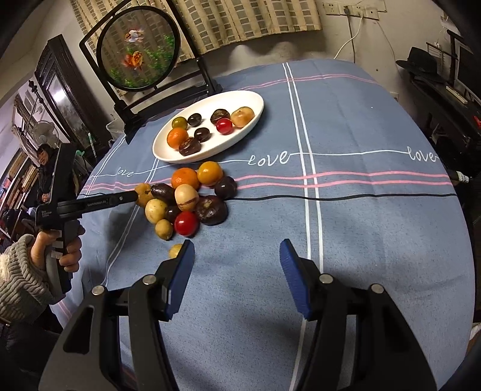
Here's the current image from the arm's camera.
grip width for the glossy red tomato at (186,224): 3 cm
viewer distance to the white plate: 41 cm
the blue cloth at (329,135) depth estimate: 25 cm
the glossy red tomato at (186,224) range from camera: 23 cm
